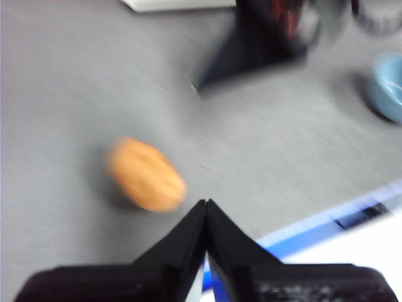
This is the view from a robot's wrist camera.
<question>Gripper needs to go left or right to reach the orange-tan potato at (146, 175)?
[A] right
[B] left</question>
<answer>[B] left</answer>
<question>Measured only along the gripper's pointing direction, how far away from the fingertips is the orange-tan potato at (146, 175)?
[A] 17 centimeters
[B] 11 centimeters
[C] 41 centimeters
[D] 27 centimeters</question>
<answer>[A] 17 centimeters</answer>
